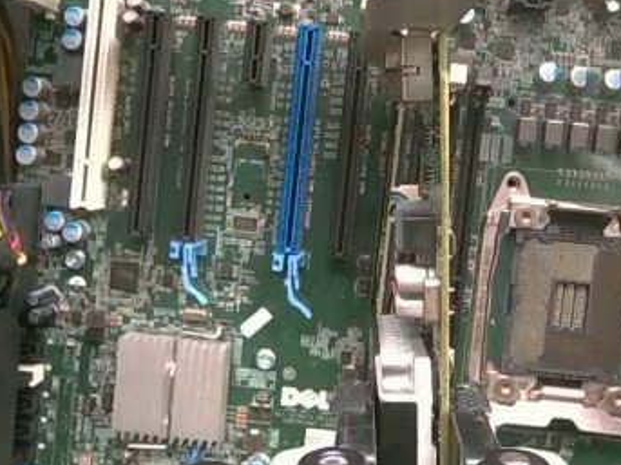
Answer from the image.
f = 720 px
### what depth is point (x=71, y=20) at
11.3 inches

### How far would I have to move to get from point (x=33, y=47) to point (x=71, y=20) in a straight line?
0.8 inches

### How much distance separates the camera from point (x=76, y=190)?
11.2 inches

### How far apart are point (x=194, y=22) and point (x=33, y=438) in real space, point to point?
7.2 inches

### how far away is point (x=33, y=438) from the camera in this shot
12.1 inches

### From this vantage point, how far off is point (x=194, y=22)?
11.3 inches

### What distance is there between point (x=76, y=190) and point (x=152, y=388)?
3.3 inches

### Estimate the camera's range to point (x=33, y=47).
11.6 inches

